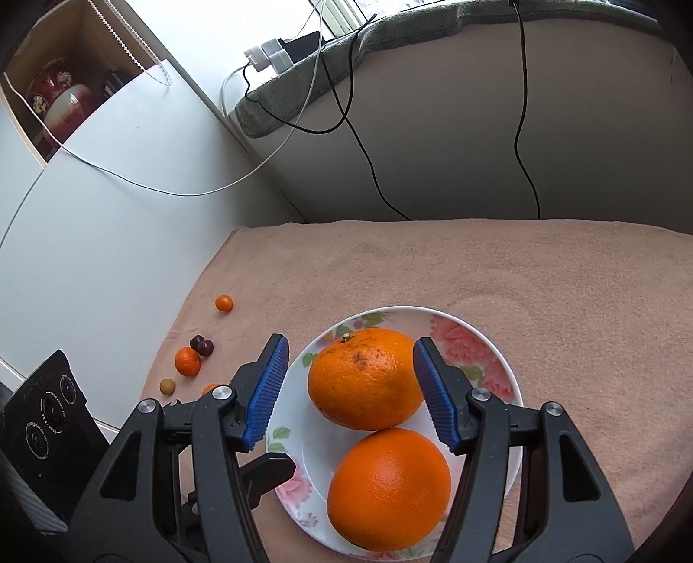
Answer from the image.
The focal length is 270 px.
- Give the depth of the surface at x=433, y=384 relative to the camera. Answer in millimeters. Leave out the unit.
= 85
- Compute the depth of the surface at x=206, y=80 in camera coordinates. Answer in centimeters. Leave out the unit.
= 37.9
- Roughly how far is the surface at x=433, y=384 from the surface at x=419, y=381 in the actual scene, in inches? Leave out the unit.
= 0.7
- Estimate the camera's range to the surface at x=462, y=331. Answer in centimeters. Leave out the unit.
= 15.4
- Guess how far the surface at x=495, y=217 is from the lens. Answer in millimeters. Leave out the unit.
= 362
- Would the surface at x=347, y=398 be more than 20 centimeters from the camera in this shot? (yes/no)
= no
